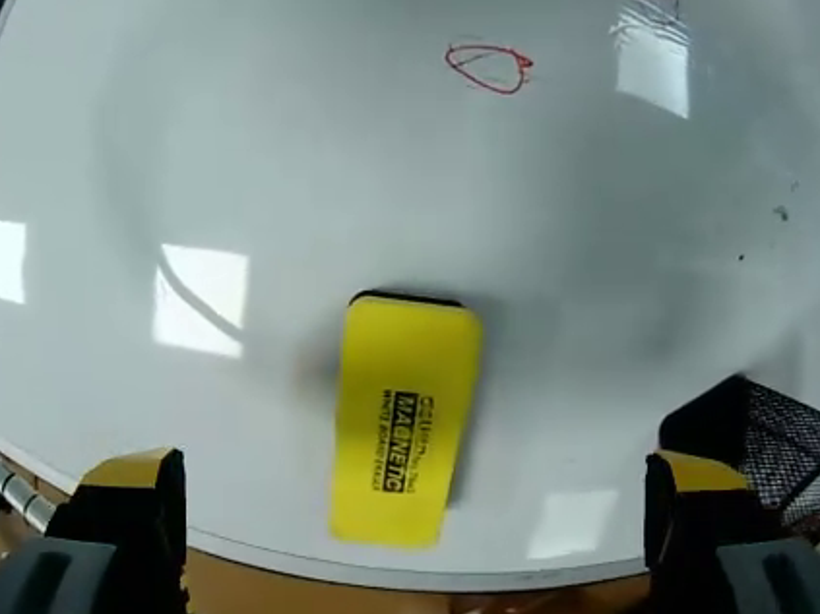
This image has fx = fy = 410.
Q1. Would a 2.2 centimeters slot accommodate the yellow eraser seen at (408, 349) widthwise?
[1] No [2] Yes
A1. [1]

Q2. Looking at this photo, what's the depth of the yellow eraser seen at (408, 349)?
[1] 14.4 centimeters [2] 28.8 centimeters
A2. [1]

